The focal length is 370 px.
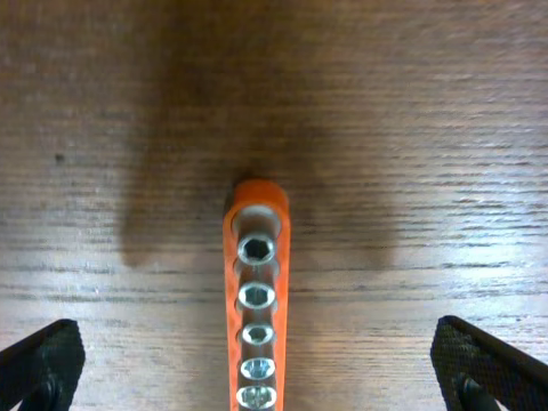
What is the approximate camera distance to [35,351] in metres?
0.074

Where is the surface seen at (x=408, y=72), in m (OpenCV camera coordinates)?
(0.030, -0.029, 0.083)

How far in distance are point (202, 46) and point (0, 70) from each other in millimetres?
47

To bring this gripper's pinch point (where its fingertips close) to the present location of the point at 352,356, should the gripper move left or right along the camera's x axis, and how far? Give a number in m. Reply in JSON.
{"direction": "right", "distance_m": 0.031}

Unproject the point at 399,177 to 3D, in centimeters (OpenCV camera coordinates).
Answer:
(3.2, -0.7, 9.5)

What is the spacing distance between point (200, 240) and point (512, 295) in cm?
9.5

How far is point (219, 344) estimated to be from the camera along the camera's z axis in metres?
0.123

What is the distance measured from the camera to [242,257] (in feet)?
0.266

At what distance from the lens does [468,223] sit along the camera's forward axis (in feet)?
0.333

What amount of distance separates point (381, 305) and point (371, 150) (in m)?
0.051

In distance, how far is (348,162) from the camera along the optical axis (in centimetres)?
9.3

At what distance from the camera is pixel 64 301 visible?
0.374 ft

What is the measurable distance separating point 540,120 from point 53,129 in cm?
11.6

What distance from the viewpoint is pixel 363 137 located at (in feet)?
0.295

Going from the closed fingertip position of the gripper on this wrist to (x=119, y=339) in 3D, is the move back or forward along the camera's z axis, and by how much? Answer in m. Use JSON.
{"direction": "forward", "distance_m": 0.027}

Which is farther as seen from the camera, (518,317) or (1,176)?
(518,317)

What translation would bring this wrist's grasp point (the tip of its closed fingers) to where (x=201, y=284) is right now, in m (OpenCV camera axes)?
(-0.017, -0.010, 0.016)

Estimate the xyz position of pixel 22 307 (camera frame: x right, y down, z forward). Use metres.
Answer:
(-0.081, 0.033, 0.115)

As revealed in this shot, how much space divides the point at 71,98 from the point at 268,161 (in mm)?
49

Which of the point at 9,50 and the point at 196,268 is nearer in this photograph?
the point at 9,50

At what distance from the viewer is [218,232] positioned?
0.336 feet

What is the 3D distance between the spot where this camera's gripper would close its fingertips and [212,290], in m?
0.024

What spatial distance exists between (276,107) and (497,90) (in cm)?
5.0

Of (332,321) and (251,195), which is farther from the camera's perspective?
(332,321)

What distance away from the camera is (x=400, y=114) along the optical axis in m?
0.087
